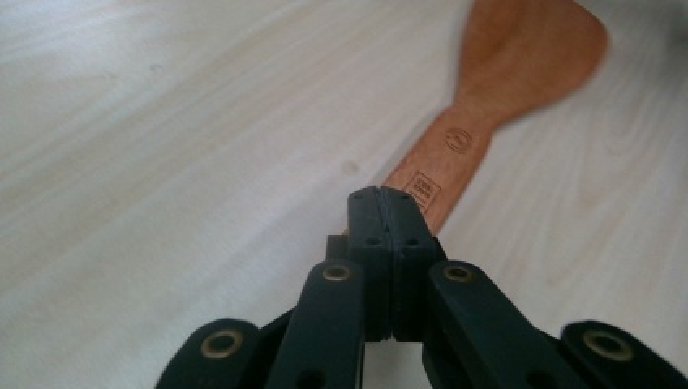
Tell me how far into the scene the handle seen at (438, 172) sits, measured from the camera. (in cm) about 13.2 centimeters
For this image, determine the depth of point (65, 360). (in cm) about 9.1 centimeters
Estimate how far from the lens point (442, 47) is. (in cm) about 17.5 centimeters
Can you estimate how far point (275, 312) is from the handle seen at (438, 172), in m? about 0.076 meters
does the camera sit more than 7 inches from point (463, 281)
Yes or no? no
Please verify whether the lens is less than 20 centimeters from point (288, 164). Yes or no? yes
